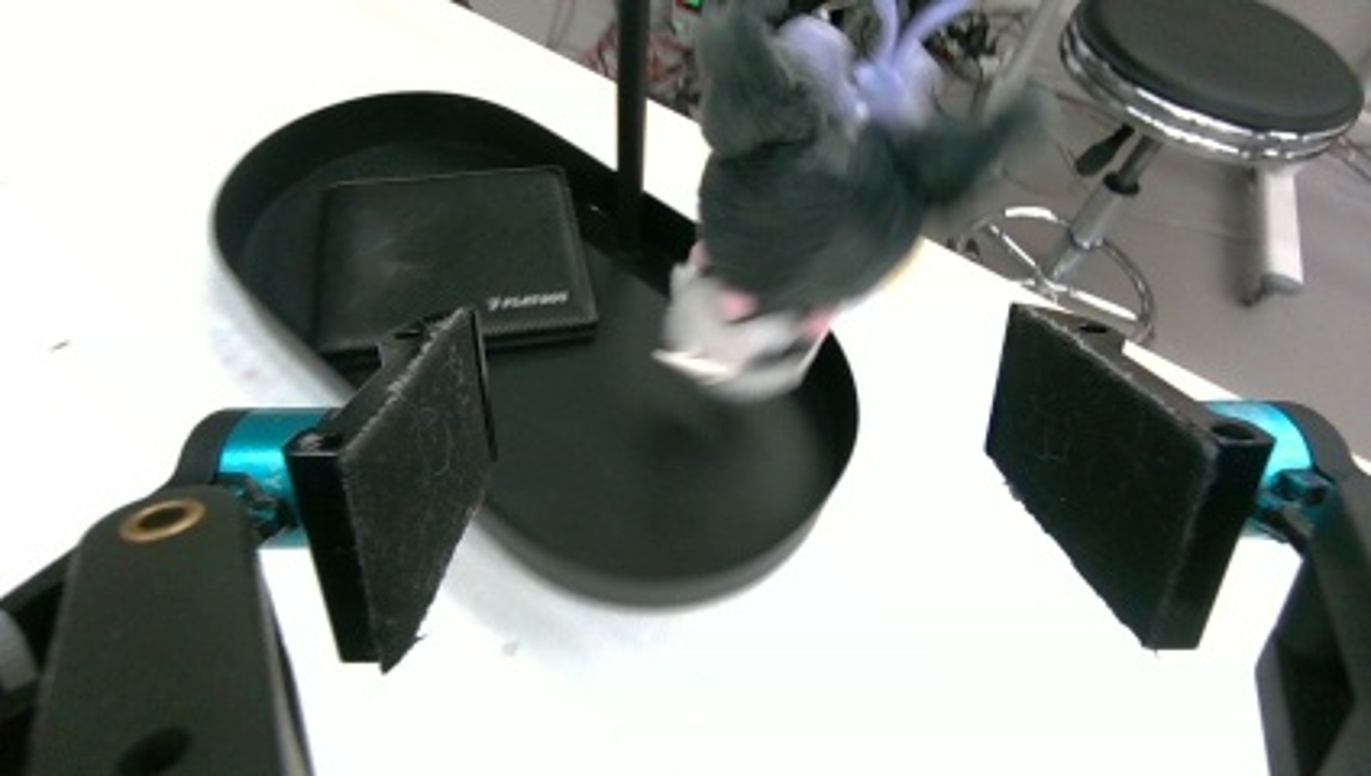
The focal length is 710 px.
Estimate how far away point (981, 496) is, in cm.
28.3
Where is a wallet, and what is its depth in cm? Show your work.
Location: (441, 244)
Opposite edges: (322, 273), (583, 251)
Size in the image = √((583 − 322)² + (273 − 251)²) = 262 px
Real size ≈ 11.0 cm
Depth = focal length × real size / size in the image = 710 × 11.0 / 262 = 29.8 cm
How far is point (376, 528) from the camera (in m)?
0.08
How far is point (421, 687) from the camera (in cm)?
22.2
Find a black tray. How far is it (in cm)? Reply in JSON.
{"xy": [658, 486], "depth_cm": 27.0}
